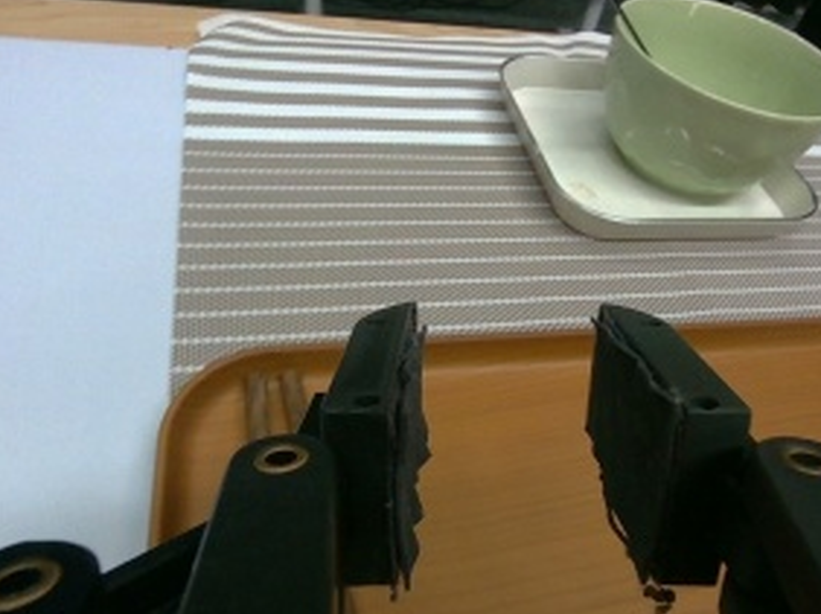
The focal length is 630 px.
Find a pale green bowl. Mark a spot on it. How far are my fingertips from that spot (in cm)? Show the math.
Where the fingertips would meet: at (506, 374), depth ≈ 11.2 cm
Pale green bowl: at (723, 135), depth ≈ 28.2 cm
Ahead = object depth - fingertip depth = 28.2 - 11.2 = 17.0 cm
Right of the fingertips ≈ 11.4 cm
Down from the fingertips ≈ -9.7 cm
Straight-line distance = √(ahead² + right² + down²) = √(17.0² + 11.4² + (-9.7)²) = 22.7 cm
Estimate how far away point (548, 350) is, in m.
0.238
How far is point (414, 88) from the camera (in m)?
0.358
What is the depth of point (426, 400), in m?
0.218
